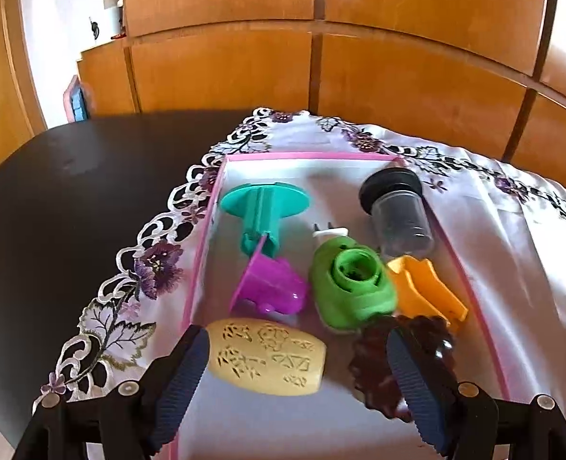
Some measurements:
Between the pink tray seen at (485, 332) and the purple cup seen at (273, 284), how far is it in inches?
5.5 inches
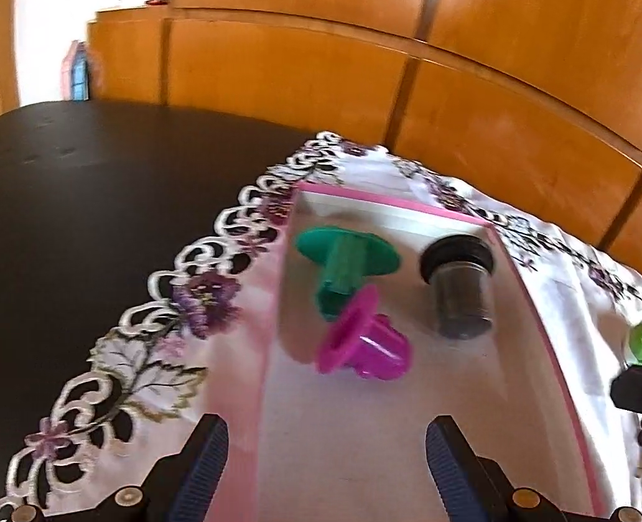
Between the dark tabletop seen at (18, 234) and pixel (466, 255), how far is it in inches?
15.1 inches
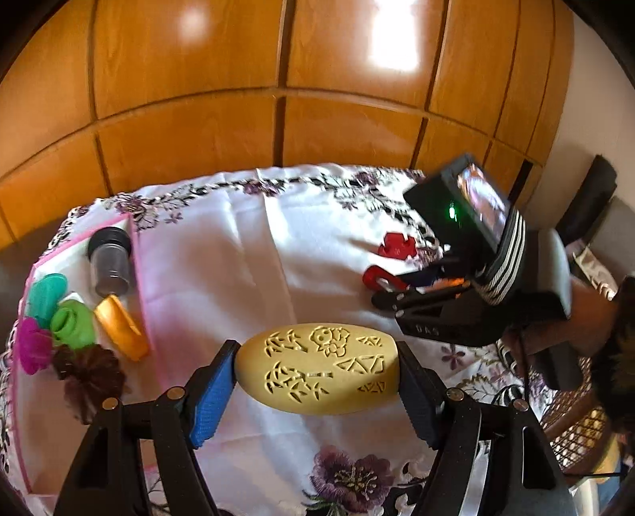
Between pixel (322, 133) and the dark-capped jar seen at (110, 262), how far is it in inches?
18.4 inches
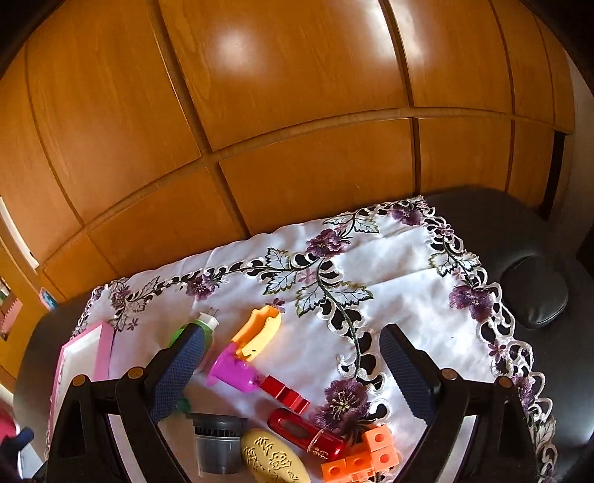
Between the orange clip seen at (258, 333) and pixel (186, 391), how far is it in inches?
4.6 inches
